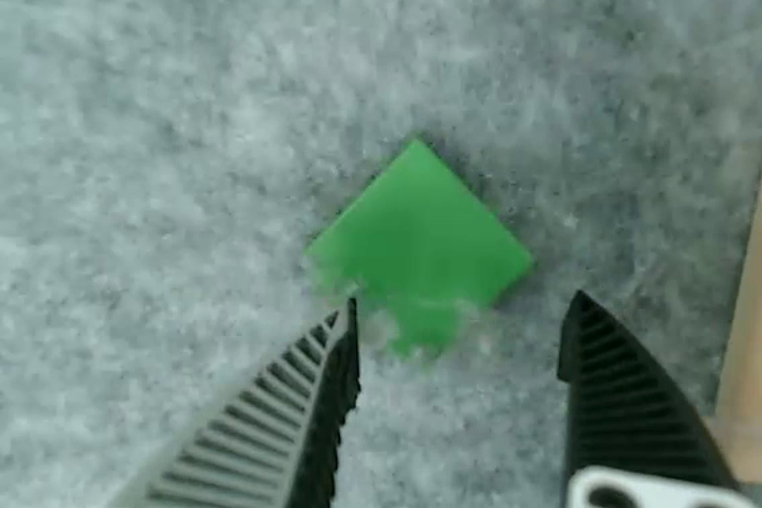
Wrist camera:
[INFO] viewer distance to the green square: 5 inches
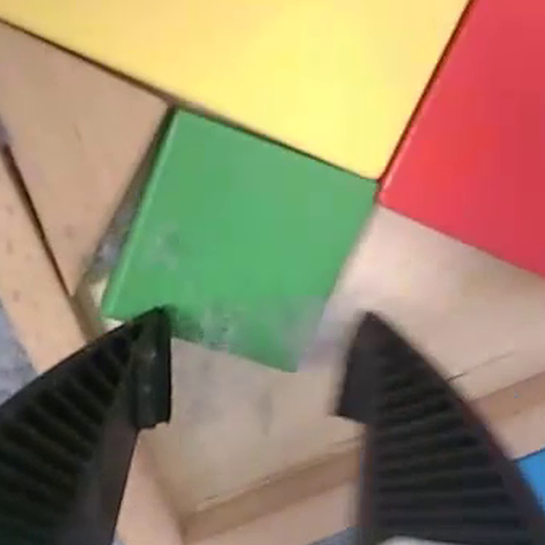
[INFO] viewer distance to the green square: 5 inches
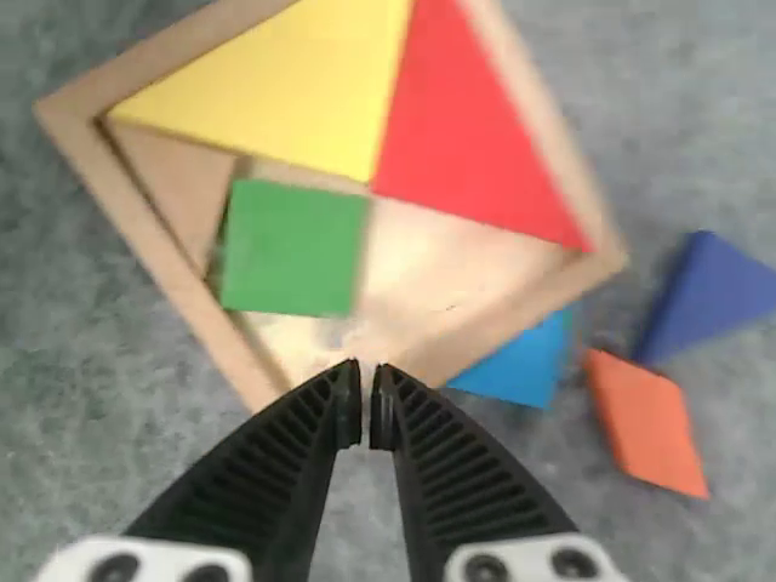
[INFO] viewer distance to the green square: 6 inches
